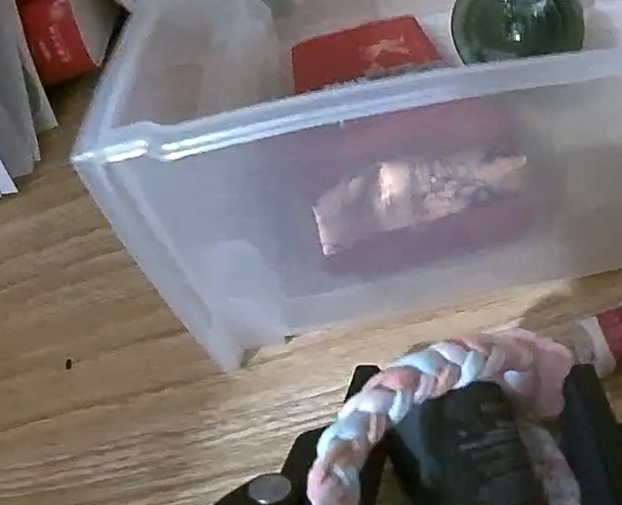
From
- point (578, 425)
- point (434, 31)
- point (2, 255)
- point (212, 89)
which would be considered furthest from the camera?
point (434, 31)

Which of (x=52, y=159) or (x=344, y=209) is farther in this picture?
(x=52, y=159)

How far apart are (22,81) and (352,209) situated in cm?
18.7

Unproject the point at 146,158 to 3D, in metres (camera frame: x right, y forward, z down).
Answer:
(-0.027, 0.089, -0.015)

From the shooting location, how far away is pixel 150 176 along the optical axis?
0.092 metres

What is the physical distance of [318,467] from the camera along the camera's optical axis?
8.5 cm

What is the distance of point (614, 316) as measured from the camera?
11.7 cm

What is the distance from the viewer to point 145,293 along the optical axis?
0.172 meters

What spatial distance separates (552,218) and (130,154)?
8.9cm

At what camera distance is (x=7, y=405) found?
0.158m

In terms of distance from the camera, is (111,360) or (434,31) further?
(434,31)

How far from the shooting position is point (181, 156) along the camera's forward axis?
0.090 meters

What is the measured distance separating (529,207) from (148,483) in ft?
0.377

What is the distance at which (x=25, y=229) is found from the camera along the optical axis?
0.205m

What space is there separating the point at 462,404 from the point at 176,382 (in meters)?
0.086

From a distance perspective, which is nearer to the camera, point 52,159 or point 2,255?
point 2,255

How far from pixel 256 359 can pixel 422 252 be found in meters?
0.055

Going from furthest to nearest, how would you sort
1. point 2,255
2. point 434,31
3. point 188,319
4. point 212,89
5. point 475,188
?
point 434,31, point 2,255, point 212,89, point 188,319, point 475,188

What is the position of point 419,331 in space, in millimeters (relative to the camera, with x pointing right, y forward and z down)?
(28, 143, 20)

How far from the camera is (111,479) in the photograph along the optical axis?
13.7 cm

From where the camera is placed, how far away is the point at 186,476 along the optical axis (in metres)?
0.133

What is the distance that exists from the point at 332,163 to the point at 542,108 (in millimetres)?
37

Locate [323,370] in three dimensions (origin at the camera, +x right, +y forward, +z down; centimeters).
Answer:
(0.3, 14.3, 3.0)
